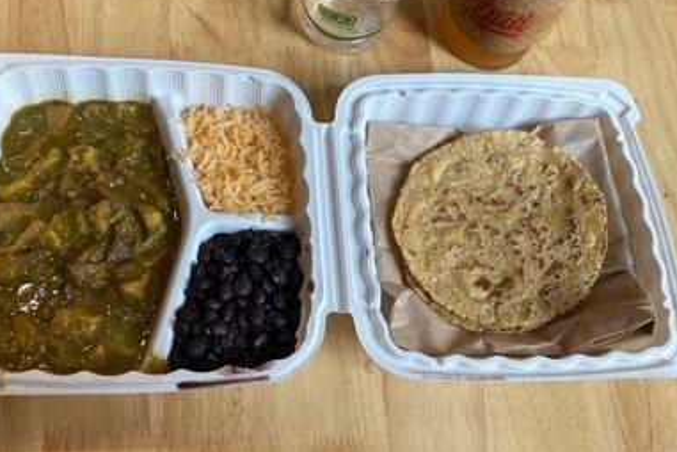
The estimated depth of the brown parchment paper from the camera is 66.7 cm.
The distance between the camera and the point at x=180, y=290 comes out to 64.0 cm.
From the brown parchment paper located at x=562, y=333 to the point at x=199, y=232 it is 23.3 cm.
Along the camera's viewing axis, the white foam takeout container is 65.5 cm out.
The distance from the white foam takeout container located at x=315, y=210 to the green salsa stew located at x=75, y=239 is 14.7 cm.
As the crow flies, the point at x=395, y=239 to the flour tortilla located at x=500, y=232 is 7.4 cm.
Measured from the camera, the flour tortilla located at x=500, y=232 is 70.3 cm away.
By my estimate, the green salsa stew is 65.4 cm from the camera.
